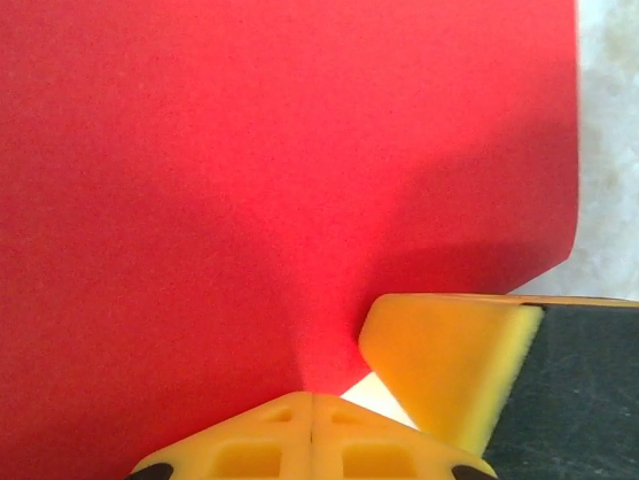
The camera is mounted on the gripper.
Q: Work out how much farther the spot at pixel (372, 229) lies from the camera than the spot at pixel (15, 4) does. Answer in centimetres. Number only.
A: 4.8
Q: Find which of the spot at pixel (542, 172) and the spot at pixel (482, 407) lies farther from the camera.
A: spot at pixel (542, 172)
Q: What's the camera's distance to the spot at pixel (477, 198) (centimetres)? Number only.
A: 13.2
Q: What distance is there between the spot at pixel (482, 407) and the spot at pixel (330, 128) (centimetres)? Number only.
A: 6.3
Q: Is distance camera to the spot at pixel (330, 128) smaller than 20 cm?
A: yes
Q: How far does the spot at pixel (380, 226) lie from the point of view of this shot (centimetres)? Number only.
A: 11.1
